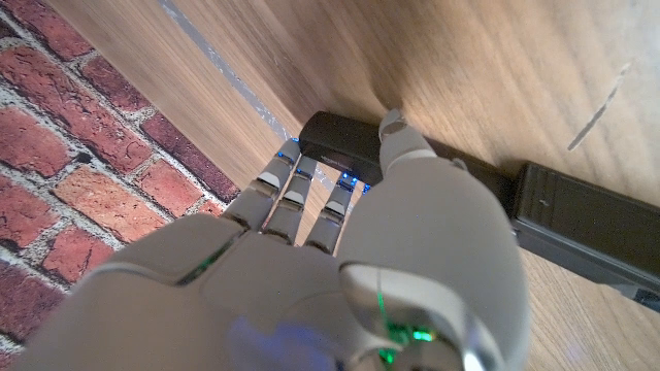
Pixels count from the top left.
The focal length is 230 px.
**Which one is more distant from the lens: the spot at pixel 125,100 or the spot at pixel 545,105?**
the spot at pixel 125,100

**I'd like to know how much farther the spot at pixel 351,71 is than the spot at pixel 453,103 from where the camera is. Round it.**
about 2 cm

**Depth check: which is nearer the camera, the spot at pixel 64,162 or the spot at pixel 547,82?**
the spot at pixel 547,82

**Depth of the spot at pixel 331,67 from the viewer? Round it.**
about 15 cm

